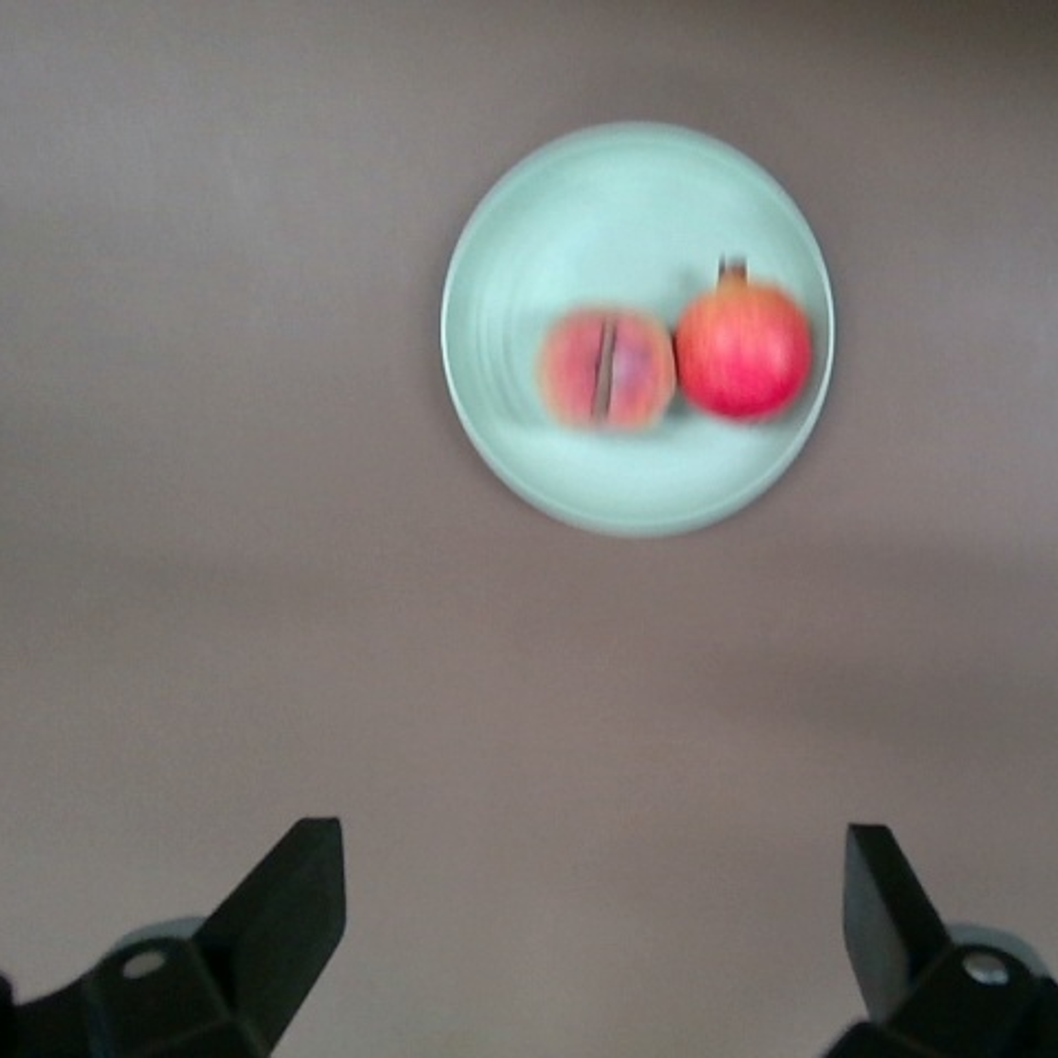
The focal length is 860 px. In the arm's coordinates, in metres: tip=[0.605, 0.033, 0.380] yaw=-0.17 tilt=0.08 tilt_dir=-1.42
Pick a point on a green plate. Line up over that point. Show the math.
Green plate: at (607, 199)
Spot straight below the gripper: (619, 518)
Error right in the image ≈ -0.004 m
Error up in the image ≈ 0.186 m
Image right, in the arm's axes = (cos(yaw), sin(yaw)) = (cos(-0.17), sin(-0.17)) = (0.986, -0.169)
Image up, in the arm's axes = (-sin(yaw), cos(yaw)) = (0.169, 0.986)
Move = error right × image right + error up × image up = -0.004 × (0.986, -0.169) + 0.186 × (0.169, 0.986) = (0.027, 0.184) m
New position = tip + move = (0.605, 0.033) + (0.027, 0.184) = (0.632, 0.217) m
Length of the move = √(0.027² + 0.184²) = 0.186 m
Lined up before the move (within 0.02 m)? 0.186 ≥ 0.02, so no
